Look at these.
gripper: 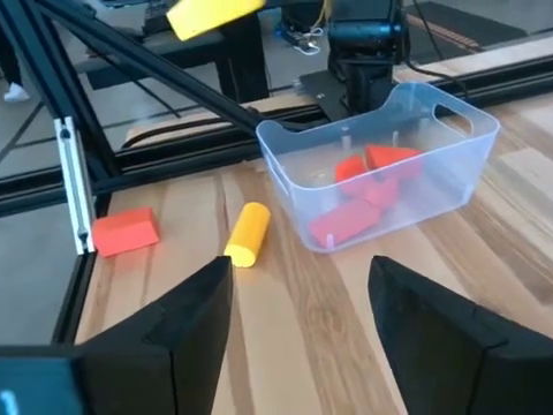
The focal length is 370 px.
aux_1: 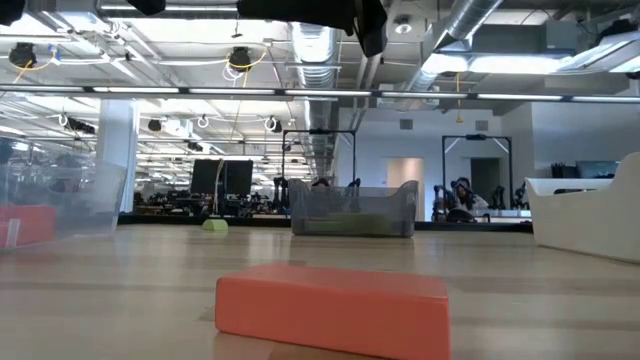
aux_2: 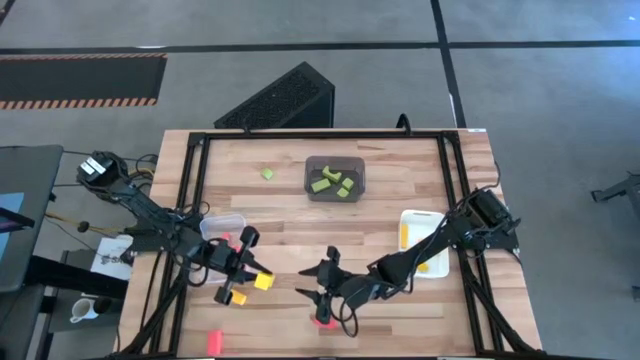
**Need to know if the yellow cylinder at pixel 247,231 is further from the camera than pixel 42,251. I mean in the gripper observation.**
no

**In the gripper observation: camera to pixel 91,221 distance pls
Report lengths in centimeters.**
39.9 cm

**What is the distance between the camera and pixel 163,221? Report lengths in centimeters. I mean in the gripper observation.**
41.5 cm

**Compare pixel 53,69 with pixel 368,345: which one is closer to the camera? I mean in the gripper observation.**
pixel 368,345

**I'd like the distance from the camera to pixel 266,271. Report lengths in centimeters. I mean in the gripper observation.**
33.9 cm

